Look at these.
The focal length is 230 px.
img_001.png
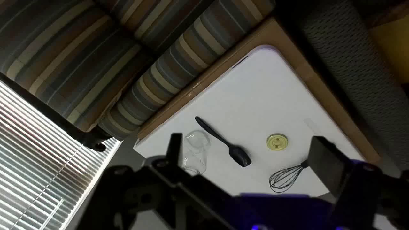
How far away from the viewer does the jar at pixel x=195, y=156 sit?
0.703 metres
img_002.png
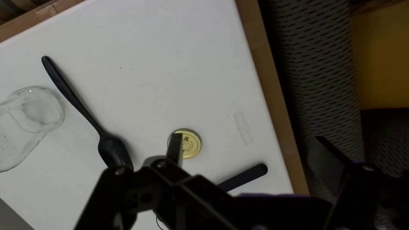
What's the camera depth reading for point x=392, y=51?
0.487 metres
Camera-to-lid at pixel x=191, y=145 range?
0.450 metres
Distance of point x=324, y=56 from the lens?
0.444 metres
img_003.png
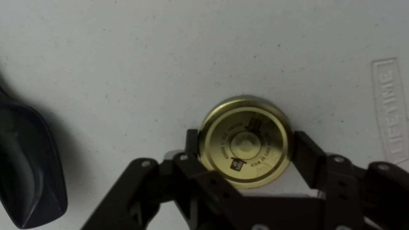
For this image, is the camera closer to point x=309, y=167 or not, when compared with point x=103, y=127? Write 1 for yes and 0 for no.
1
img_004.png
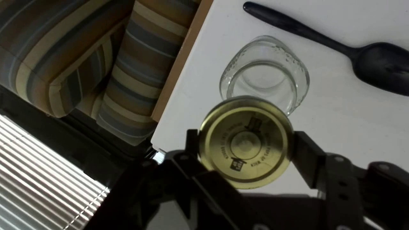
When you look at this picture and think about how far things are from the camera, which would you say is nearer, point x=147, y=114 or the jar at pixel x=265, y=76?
the jar at pixel x=265, y=76
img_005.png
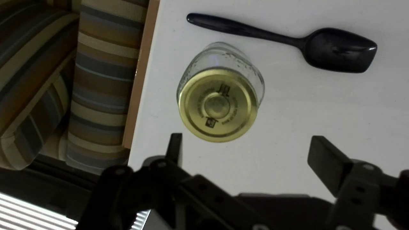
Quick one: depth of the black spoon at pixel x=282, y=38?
0.324 metres
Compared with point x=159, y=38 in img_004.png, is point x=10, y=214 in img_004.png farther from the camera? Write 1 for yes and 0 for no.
1
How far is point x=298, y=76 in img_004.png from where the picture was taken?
0.204 metres
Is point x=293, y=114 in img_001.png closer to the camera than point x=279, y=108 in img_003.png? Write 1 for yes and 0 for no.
0
